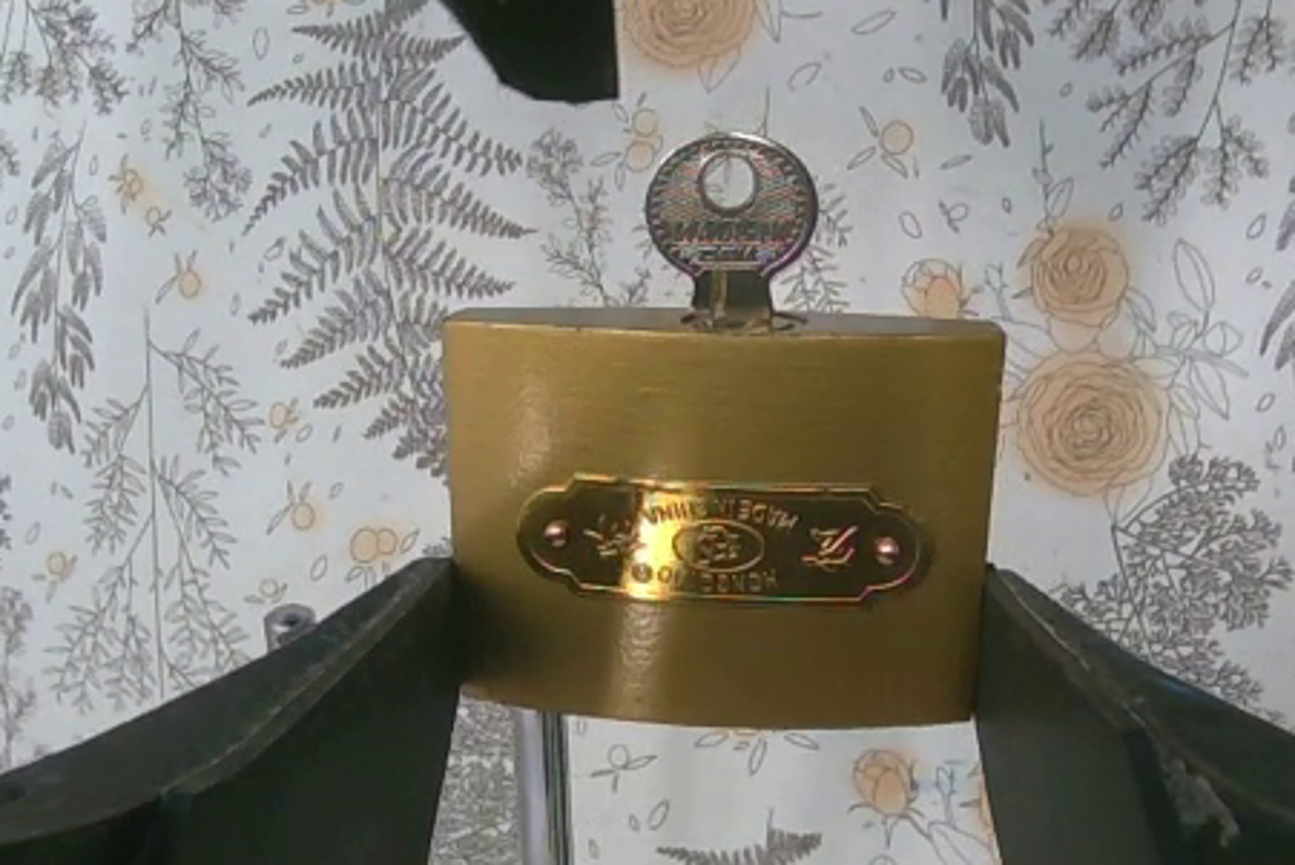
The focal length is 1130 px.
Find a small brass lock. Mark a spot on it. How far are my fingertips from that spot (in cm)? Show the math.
Where the fingertips would meet: pixel (716, 592), depth: about 14.9 cm
Small brass lock: pixel (722, 504), depth: about 13.1 cm
Ahead = object depth - fingertip depth = 13.1 - 14.9 = -1.8 cm
Right of the fingertips: about 0.1 cm
Down from the fingertips: about -1.2 cm
Total distance = sqrt(ahead^2 + right^2 + down^2) = sqrt((-1.8)^2 + 0.1^2 + (-1.2)^2) = 2.2 cm
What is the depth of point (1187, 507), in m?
0.31
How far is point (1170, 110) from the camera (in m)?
0.31
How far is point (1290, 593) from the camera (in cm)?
30.0
